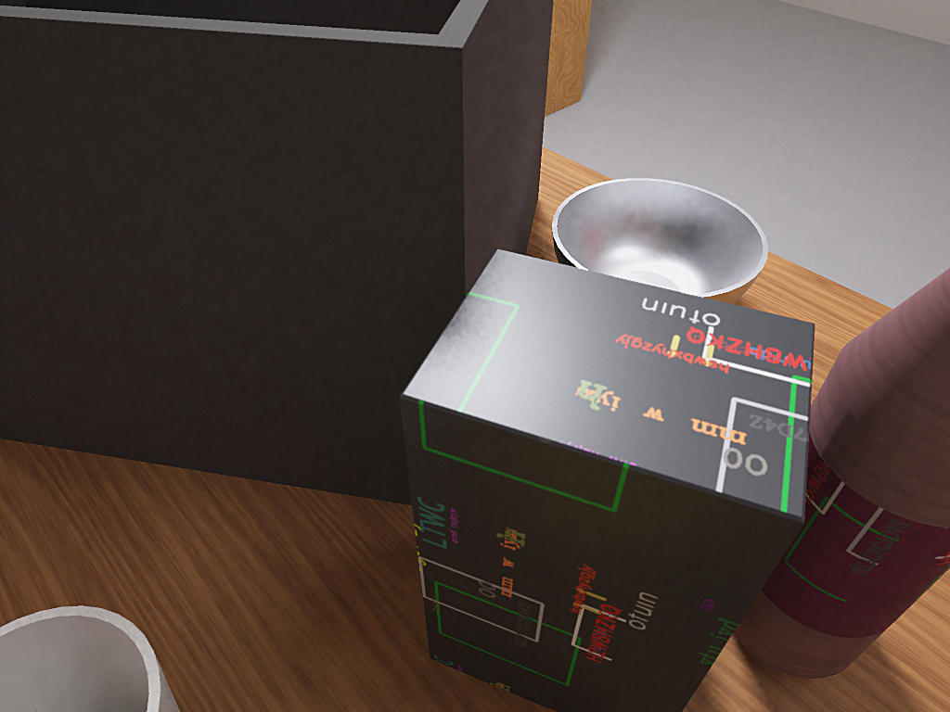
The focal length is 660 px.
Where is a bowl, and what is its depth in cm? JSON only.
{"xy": [661, 236], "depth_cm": 46.3}
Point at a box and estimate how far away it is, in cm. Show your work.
Pixel: (601, 481)
Opposite edges: (406, 452), (791, 542)
Size in the image = sqrt((791 - 406)^2 + (542 - 452)^2) = 395 px
Real size: about 9.4 cm
Depth = focal length * real size / size in the image = 660 * 9.4 / 395 = 15.7 cm
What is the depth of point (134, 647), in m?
0.20
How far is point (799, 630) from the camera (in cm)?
24.8
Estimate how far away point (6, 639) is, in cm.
19.9
